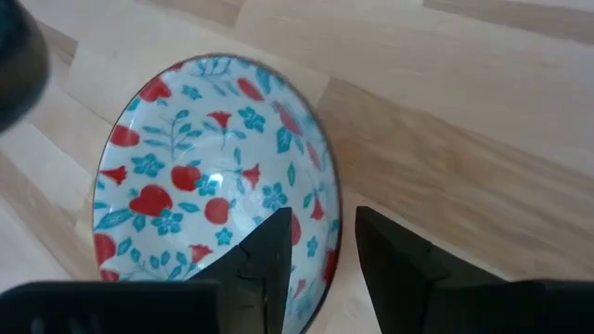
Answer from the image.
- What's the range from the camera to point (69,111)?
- Point (69,111) sits about 24.9 cm away.
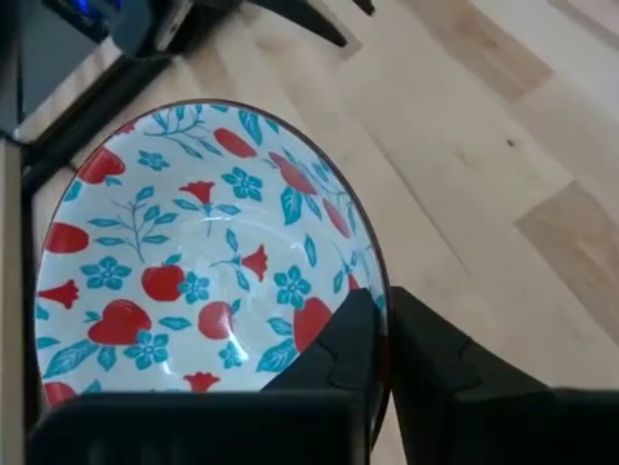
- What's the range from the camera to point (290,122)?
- Point (290,122) sits about 41.1 cm away.
